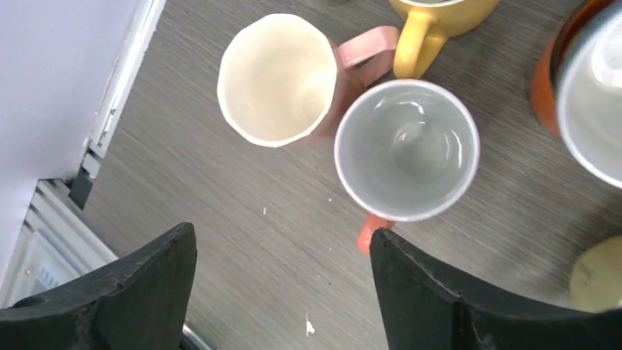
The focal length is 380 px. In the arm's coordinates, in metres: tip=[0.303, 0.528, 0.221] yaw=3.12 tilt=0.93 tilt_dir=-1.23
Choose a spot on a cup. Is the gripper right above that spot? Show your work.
Cup: at (406, 151)
Spot straight below the gripper: (382, 205)
Gap right in the picture ≈ 0.023 m
Gap up in the picture ≈ 0.046 m
Picture right, in the arm's axes = (cos(yaw), sin(yaw)) = (cos(3.12), sin(3.12)) = (-1.000, 0.022)
Picture up, in the arm's axes = (-sin(yaw), cos(yaw)) = (-0.022, -1.000)
Move = gap right · picture right + gap up · picture up = 0.023 · (-1.000, 0.022) + 0.046 · (-0.022, -1.000) = (-0.024, -0.045) m
New position = tip + move = (0.303, 0.528) + (-0.024, -0.045) = (0.279, 0.483) m
Length of the move = √((-0.024)² + (-0.045)²) = 0.051 m
Lined up (within 0.02 m)? 0.051 ≥ 0.02, so no
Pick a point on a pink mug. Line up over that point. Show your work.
Pink mug: at (293, 81)
Spot straight below the gripper: (382, 205)
Gap right in the picture ≈ -0.065 m
Gap up in the picture ≈ 0.104 m
Picture right, in the arm's axes = (cos(yaw), sin(yaw)) = (cos(3.12), sin(3.12)) = (-1.000, 0.022)
Picture up, in the arm's axes = (-sin(yaw), cos(yaw)) = (-0.022, -1.000)
Move = gap right · picture right + gap up · picture up = -0.065 · (-1.000, 0.022) + 0.104 · (-0.022, -1.000) = (0.063, -0.105) m
New position = tip + move = (0.303, 0.528) + (0.063, -0.105) = (0.366, 0.423) m
Length of the move = √(0.063² + (-0.105)²) = 0.122 m
Lined up before moving (within 0.02 m)? 0.122 ≥ 0.02, so no
